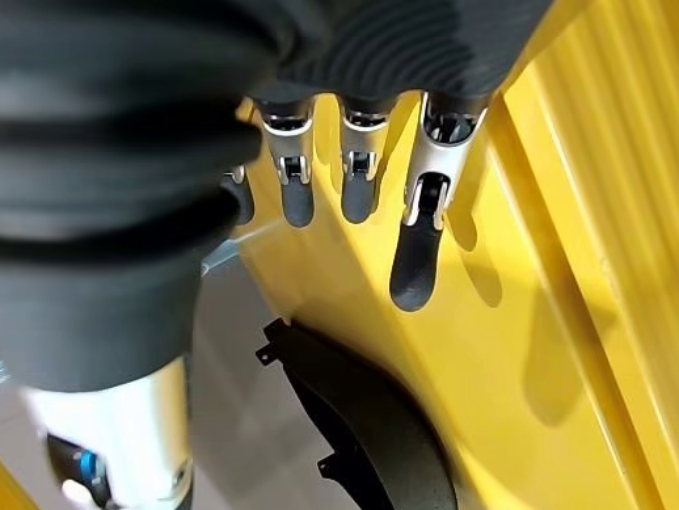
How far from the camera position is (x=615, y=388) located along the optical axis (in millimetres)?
124

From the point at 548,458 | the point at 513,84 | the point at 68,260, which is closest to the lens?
the point at 68,260

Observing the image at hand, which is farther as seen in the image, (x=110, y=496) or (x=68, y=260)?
(x=110, y=496)

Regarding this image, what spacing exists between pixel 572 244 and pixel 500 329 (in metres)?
0.051

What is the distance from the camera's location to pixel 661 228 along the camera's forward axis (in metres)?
0.106

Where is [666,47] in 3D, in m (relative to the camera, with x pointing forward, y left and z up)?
(0.103, -0.078, 0.049)

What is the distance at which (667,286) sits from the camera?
108 mm

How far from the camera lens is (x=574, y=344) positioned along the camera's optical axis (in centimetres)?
12.4

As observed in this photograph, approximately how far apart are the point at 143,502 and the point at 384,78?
92mm

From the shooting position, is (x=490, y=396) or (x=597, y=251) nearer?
(x=597, y=251)

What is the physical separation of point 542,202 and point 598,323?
3.7 centimetres

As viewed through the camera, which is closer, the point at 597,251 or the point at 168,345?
the point at 168,345

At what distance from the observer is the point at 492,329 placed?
15.4cm

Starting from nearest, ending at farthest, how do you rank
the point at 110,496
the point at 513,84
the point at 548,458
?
1. the point at 110,496
2. the point at 513,84
3. the point at 548,458

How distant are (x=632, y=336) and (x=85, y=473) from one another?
12.8 centimetres

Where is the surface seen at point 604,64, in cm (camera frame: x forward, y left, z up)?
(9.9, -6.1, 4.4)

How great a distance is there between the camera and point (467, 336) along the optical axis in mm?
170

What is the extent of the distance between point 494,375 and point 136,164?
0.160m

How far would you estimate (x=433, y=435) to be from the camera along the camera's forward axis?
0.846 feet

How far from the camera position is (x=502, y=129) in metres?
0.113

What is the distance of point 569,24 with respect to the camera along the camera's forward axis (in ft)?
0.318

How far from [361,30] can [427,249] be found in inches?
2.77

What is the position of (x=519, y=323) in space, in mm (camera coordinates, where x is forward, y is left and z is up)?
(139, -61, -23)
